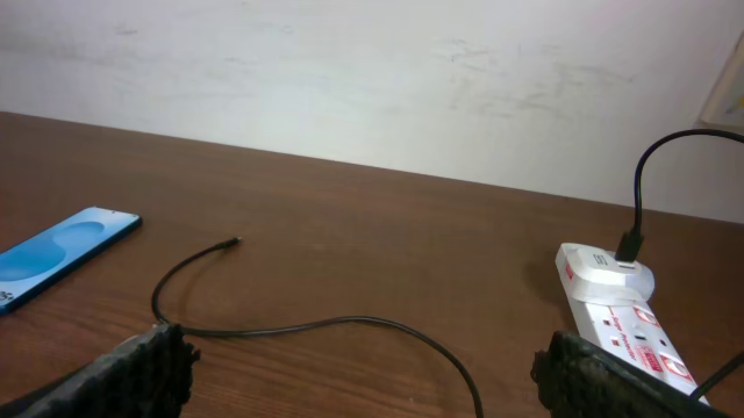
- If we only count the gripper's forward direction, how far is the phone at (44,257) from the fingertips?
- 23.4 cm from the fingertips.
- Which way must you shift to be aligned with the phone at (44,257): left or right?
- Confirmed: left.
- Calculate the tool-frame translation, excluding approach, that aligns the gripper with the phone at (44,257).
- Shift 31.5 cm to the left and 12.2 cm down.
